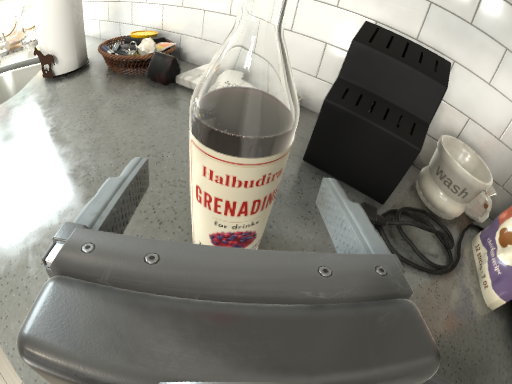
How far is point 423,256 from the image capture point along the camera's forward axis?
301mm

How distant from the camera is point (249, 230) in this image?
0.211m

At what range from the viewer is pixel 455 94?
0.342 m

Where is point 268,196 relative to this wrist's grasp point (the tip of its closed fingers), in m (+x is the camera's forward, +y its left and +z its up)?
(0.026, -0.022, -0.010)

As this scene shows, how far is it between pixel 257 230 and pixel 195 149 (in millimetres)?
93

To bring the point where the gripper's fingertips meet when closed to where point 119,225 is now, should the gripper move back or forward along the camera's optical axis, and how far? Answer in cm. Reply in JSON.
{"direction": "back", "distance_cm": 5.1}

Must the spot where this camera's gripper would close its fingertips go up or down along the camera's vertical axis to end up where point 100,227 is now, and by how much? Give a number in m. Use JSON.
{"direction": "down", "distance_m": 0.021}

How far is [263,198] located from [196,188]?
0.049 m

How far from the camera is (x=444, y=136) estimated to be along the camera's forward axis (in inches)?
14.32

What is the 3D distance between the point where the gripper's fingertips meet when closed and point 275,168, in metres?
0.027

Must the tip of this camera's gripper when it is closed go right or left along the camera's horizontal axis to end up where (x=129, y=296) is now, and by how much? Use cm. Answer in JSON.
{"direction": "left", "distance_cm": 1.8}

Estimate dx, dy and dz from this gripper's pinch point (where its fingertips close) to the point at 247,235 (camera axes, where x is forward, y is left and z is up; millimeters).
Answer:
(53, -6, -43)

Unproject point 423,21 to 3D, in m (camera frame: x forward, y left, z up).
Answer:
(0.304, -0.278, 0.283)

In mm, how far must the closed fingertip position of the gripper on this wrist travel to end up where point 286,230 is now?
166

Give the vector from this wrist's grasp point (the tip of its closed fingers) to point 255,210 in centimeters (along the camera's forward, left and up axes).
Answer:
(2.9, -1.3, -2.1)

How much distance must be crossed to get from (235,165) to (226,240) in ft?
0.277

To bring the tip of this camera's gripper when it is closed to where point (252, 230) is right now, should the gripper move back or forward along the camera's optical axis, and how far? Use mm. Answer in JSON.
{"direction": "forward", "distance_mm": 51}

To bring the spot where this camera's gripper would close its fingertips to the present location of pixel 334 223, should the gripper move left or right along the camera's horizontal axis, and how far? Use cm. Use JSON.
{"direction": "right", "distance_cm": 5.7}

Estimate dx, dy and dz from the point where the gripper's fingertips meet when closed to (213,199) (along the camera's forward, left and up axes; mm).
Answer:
(17, 17, -12)

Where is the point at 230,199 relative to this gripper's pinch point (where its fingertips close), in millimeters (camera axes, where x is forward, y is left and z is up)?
(13, 4, -12)
